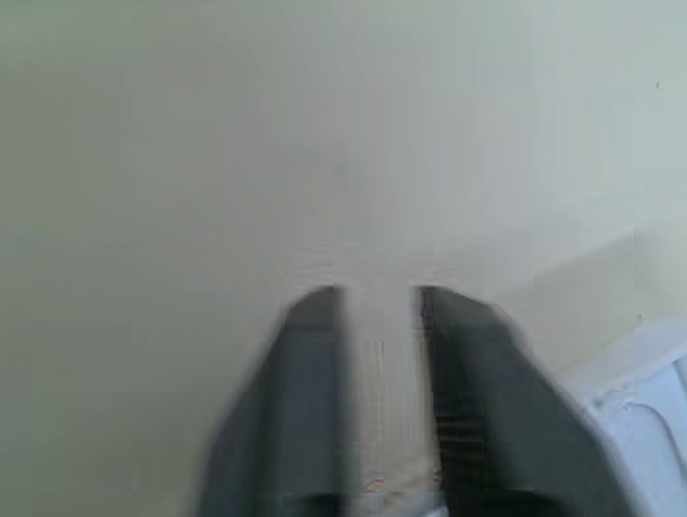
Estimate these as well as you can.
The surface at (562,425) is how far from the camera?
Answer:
~0.067 meters
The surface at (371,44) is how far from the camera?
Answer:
~0.139 meters
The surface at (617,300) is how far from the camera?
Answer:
~0.151 meters
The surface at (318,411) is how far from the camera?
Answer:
~0.067 meters
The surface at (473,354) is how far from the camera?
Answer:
~0.074 meters
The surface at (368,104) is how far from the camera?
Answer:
~0.135 meters
